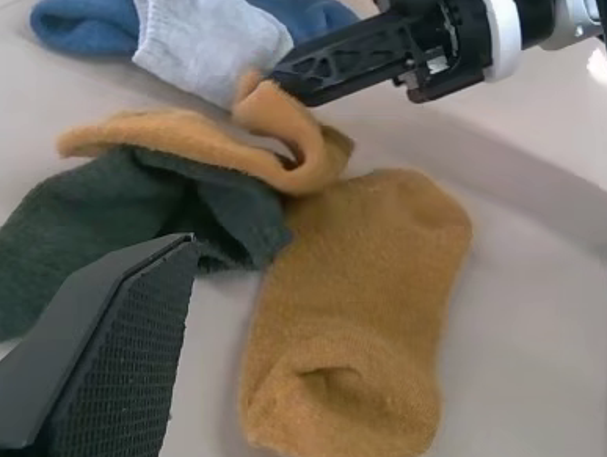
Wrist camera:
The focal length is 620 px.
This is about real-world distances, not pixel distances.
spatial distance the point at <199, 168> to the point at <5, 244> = 76 millimeters
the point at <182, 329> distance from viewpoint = 99 millimeters
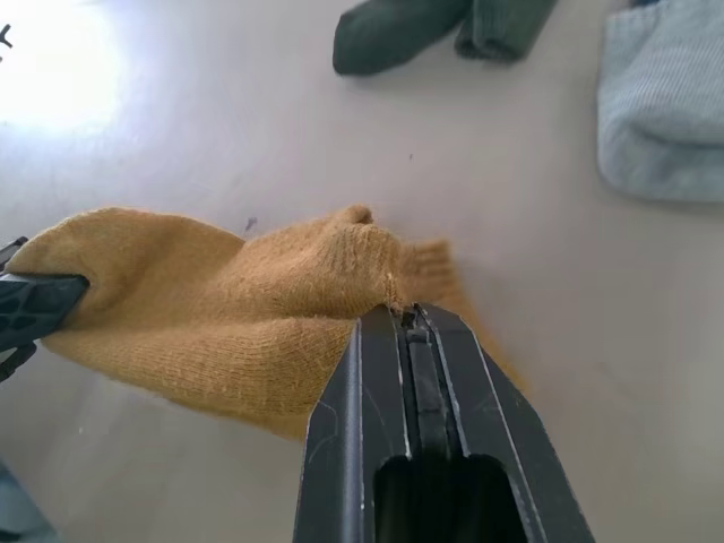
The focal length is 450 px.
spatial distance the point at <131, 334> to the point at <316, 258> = 95 millimeters
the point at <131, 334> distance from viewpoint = 171 millimeters
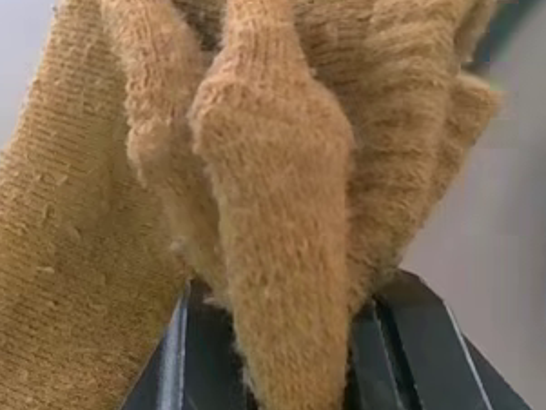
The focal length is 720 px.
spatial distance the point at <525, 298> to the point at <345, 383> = 131 millimeters
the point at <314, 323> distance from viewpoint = 63 millimeters
